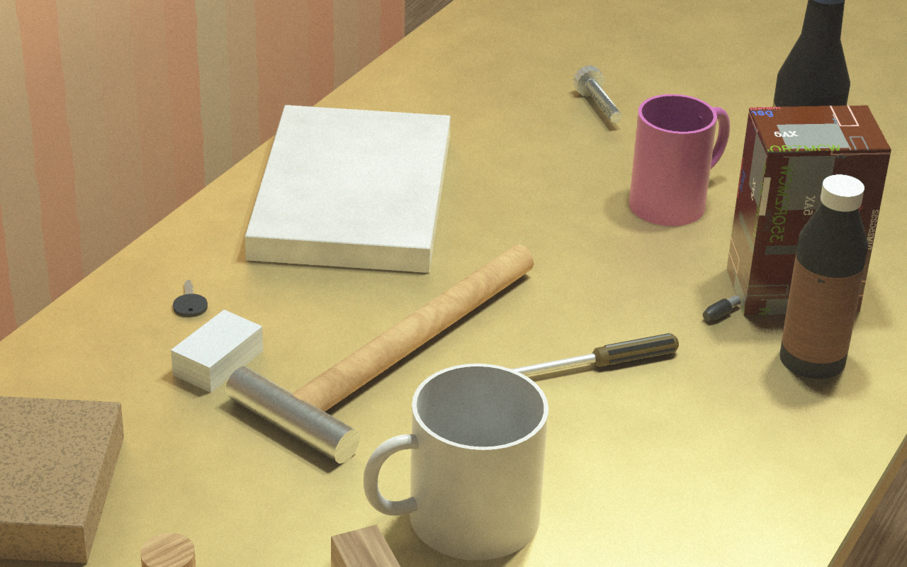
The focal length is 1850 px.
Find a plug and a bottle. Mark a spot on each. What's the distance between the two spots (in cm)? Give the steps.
Plug: pixel (720, 308), depth: about 147.7 cm
Bottle: pixel (826, 283), depth: about 137.3 cm
Gap in the image plane: about 6.7 cm
Depth gap = 147.7 - 137.3 = 10.4 cm
Total distance = sqrt(gap in the image plane^2 + depth gap^2) = sqrt(6.7^2 + 10.4^2) = 12.4 cm
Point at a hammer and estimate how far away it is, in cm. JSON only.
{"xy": [368, 361], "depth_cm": 138.8}
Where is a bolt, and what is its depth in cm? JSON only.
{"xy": [593, 87], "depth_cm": 175.0}
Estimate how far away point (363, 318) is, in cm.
147.0
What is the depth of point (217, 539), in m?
1.258
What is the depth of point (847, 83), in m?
1.516
